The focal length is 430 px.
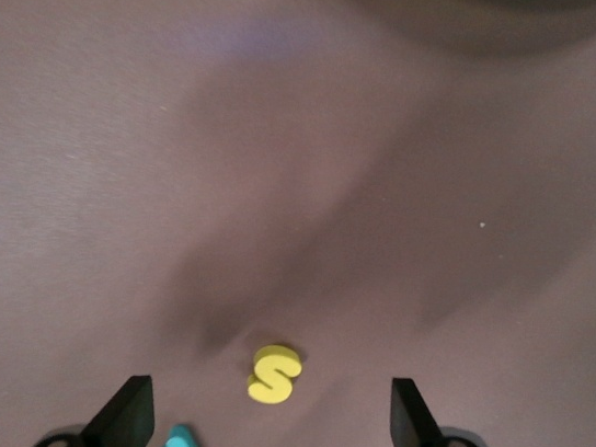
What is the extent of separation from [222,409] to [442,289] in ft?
0.372

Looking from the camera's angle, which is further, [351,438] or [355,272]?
[351,438]

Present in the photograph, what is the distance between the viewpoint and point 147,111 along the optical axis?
157 millimetres

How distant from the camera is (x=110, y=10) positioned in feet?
0.483

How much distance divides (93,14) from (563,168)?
19.4cm

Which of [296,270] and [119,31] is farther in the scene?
[296,270]

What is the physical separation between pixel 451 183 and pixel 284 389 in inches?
4.54

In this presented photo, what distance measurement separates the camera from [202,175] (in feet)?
0.540

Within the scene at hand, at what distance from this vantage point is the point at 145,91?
155 millimetres

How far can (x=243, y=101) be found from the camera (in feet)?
0.524

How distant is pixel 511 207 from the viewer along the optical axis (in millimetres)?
184

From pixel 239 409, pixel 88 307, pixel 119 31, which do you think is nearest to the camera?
pixel 119 31

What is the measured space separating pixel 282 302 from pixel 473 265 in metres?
0.087

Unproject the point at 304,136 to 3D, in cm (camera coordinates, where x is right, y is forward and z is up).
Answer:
(0.2, 16.6, 3.4)

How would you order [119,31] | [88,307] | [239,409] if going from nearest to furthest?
[119,31] < [88,307] < [239,409]

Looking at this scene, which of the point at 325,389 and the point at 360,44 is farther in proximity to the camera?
the point at 325,389

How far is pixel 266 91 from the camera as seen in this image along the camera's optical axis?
16.0 cm

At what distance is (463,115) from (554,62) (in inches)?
1.64

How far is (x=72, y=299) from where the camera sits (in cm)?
17.0

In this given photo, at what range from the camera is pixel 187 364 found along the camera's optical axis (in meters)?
0.183

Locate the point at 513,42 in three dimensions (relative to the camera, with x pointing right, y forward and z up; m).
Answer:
(0.084, 0.164, 0.071)

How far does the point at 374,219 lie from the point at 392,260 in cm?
2.1

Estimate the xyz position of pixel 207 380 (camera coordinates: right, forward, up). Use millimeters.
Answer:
(-40, 186, -70)
